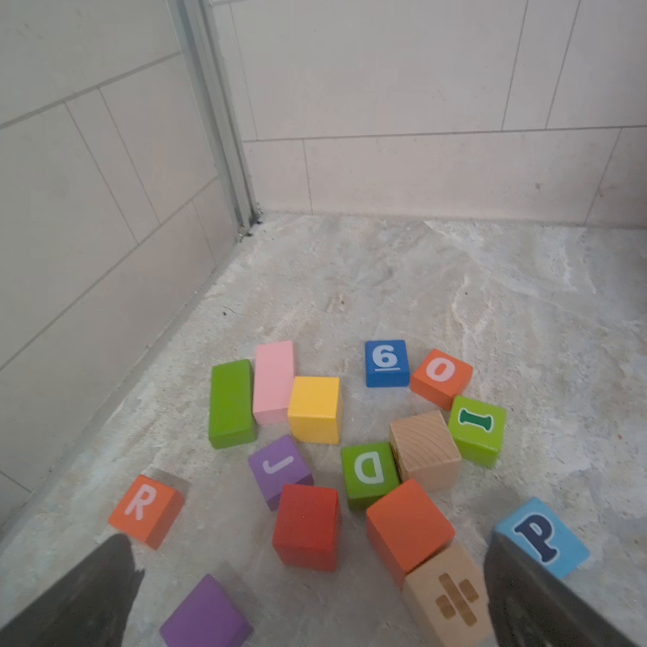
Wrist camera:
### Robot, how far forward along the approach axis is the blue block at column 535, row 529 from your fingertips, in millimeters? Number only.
49

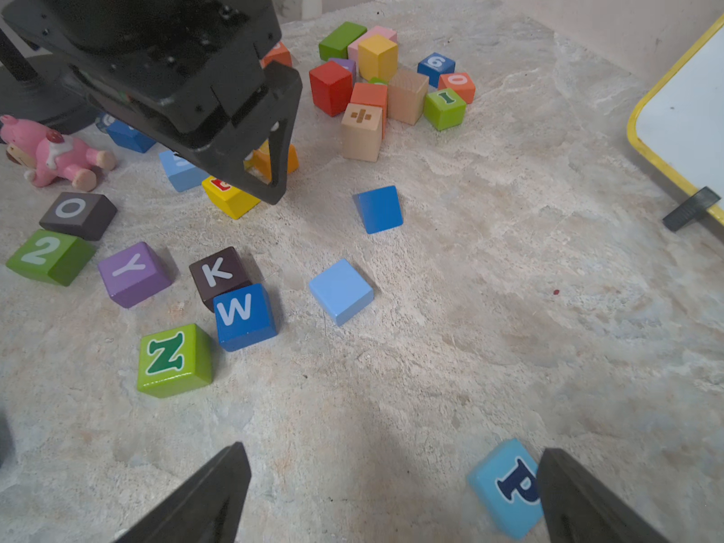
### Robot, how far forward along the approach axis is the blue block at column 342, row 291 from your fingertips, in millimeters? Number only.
113

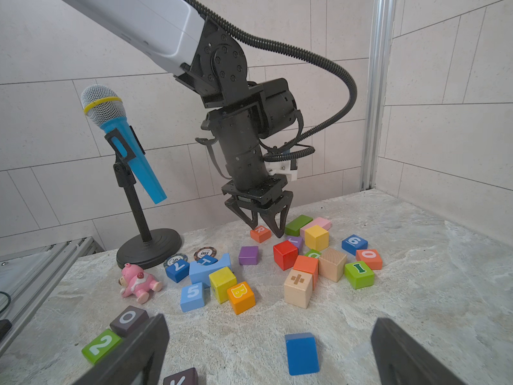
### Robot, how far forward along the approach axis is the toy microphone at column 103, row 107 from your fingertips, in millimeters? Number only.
281

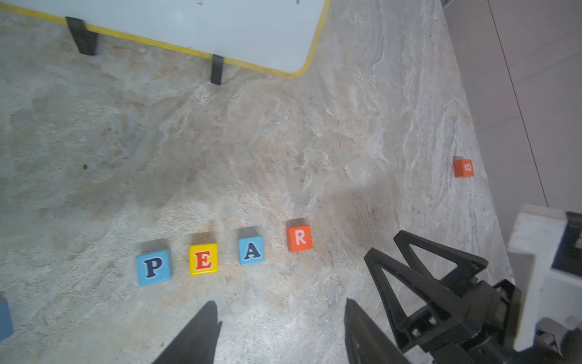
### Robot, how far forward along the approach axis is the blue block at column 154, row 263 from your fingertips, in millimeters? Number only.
87

